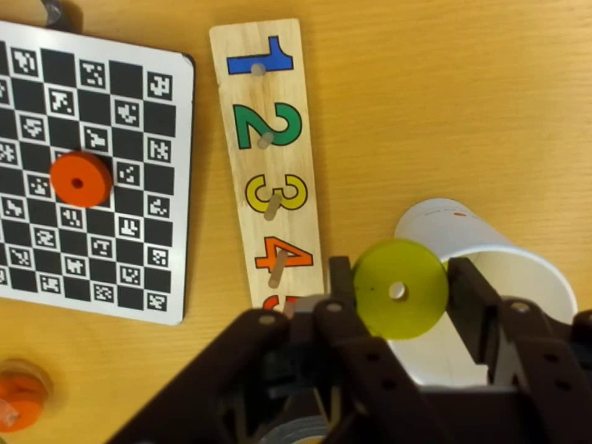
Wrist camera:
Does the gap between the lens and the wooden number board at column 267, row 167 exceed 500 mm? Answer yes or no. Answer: no
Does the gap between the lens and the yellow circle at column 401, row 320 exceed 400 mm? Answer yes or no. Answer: no
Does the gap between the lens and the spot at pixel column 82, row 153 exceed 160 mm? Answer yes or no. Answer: yes
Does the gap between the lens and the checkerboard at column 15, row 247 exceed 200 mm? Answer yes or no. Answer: yes
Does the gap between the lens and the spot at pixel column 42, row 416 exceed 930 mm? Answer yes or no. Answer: no
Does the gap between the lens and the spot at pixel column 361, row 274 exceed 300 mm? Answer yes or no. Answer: no
